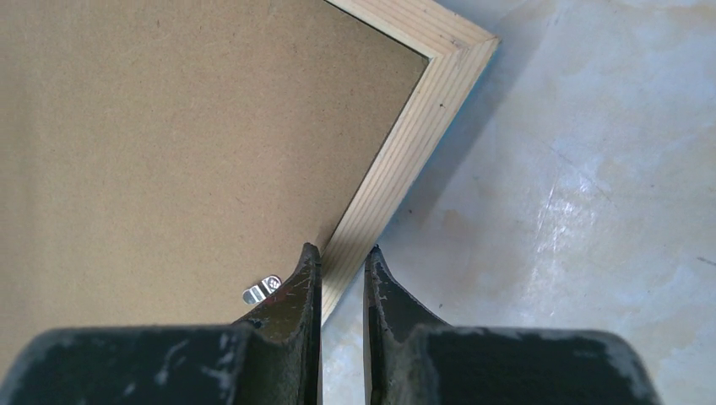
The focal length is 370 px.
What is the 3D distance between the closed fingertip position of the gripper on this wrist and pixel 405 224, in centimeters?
2.7

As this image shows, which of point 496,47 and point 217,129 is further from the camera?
point 217,129

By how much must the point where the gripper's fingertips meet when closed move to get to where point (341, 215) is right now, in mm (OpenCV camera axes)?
(-3, -16, 1)

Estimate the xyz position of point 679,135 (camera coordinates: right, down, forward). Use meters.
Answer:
(0.099, -0.022, 0.111)

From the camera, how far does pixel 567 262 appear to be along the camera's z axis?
0.133 meters

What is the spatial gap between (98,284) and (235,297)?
10.0cm

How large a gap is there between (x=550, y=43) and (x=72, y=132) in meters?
0.225

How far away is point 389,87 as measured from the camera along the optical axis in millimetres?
130

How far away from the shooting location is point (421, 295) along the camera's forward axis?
0.156 m

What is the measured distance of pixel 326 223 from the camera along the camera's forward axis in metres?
0.154

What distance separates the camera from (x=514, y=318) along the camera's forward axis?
0.145 meters

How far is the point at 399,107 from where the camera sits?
0.131 metres

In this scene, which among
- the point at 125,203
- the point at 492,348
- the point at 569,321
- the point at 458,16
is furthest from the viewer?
the point at 125,203

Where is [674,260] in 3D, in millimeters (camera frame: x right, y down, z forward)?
(106, 19, 121)

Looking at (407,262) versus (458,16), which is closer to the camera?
(458,16)

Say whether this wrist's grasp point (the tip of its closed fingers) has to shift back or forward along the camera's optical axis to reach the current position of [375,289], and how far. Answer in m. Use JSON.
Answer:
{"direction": "back", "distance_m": 0.049}

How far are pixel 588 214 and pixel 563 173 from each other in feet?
0.056

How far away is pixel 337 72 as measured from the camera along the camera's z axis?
0.443 feet

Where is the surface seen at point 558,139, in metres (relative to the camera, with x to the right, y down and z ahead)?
(0.068, -0.022, 0.123)

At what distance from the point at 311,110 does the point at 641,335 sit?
14.8 centimetres

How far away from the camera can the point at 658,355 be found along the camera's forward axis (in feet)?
0.430

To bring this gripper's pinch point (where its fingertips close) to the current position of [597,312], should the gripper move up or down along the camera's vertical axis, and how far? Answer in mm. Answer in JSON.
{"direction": "down", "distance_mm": 19}

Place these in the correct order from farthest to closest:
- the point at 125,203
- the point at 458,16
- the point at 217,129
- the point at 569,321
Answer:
the point at 125,203 > the point at 217,129 > the point at 569,321 > the point at 458,16

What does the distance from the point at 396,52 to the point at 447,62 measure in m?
0.019

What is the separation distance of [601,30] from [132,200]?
21.2cm

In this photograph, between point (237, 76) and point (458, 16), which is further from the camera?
point (237, 76)

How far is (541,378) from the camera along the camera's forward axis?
0.100 feet
